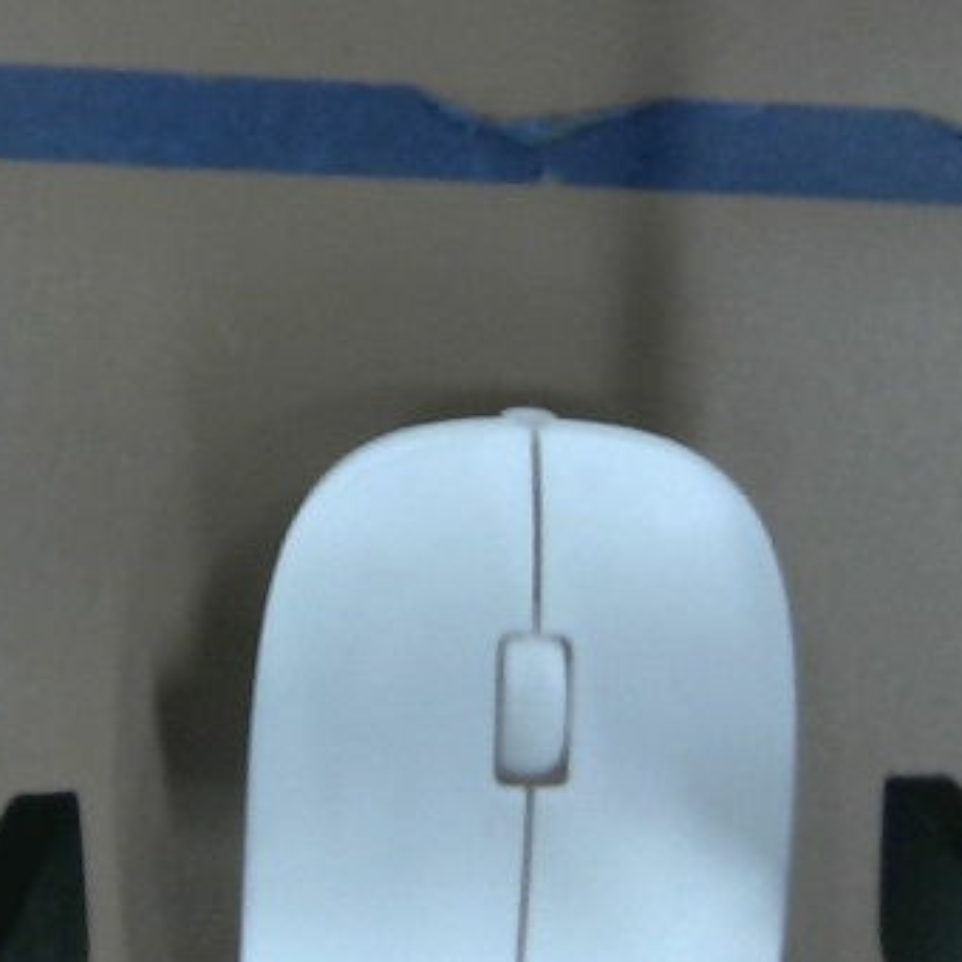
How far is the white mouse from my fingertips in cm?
2.6 cm
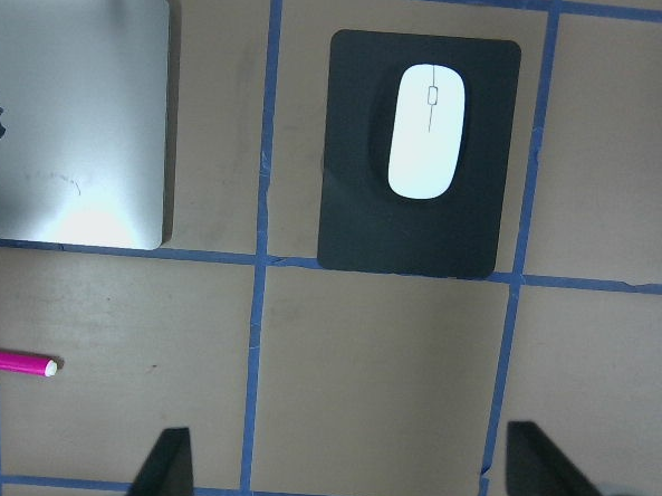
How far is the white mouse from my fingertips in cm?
32.7 cm
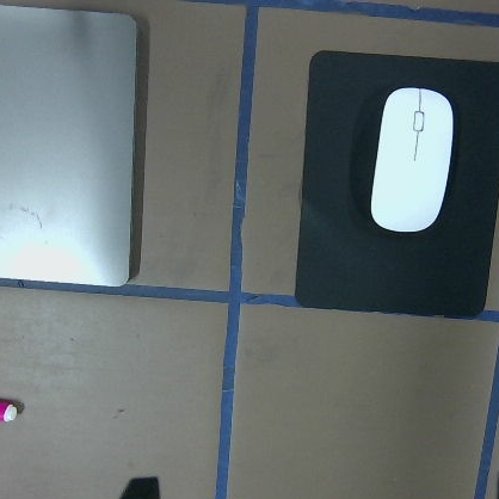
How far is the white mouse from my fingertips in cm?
34.4 cm
